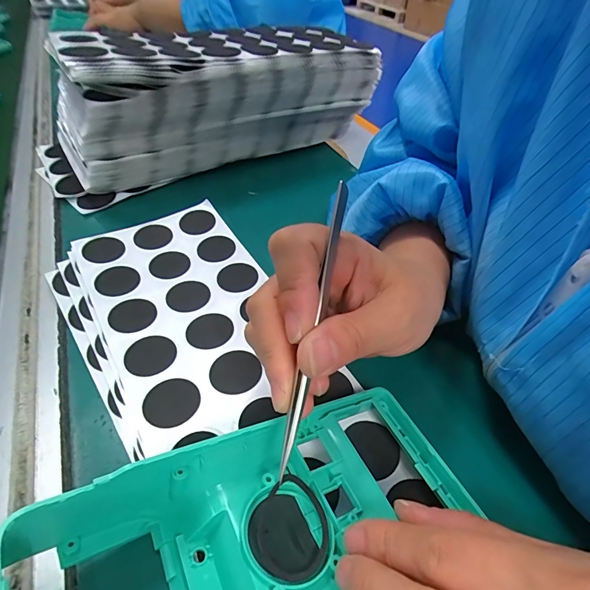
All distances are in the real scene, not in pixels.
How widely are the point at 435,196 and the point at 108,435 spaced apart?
0.221 m

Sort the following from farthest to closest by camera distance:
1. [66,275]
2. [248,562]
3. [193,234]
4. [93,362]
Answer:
[193,234]
[66,275]
[93,362]
[248,562]

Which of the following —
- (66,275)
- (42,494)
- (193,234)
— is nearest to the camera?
(42,494)

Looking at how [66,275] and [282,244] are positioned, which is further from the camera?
[66,275]

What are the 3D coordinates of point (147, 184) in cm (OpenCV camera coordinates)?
(-14.3, -10.7, 37.2)

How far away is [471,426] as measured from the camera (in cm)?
21.1

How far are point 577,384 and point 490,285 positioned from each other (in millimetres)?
55

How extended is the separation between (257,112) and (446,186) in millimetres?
232

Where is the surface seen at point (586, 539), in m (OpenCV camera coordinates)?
(0.123, 0.103, 0.162)

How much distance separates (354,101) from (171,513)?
422 millimetres

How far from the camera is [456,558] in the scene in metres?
0.114

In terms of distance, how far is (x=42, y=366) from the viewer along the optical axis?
230 mm

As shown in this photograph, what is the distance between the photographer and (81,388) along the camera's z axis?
0.719 feet

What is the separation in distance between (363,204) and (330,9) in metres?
0.719

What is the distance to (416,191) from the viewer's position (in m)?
0.226

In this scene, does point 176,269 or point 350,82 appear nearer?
point 176,269

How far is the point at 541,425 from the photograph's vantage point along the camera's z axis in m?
0.169

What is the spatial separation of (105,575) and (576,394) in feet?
0.670

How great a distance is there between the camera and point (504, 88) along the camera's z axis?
0.180 m

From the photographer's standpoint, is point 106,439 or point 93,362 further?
point 93,362

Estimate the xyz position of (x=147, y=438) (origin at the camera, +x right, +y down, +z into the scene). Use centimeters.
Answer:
(-7.5, 7.3, 19.4)

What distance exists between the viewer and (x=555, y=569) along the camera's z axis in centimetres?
10.1

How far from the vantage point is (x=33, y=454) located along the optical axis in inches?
7.57
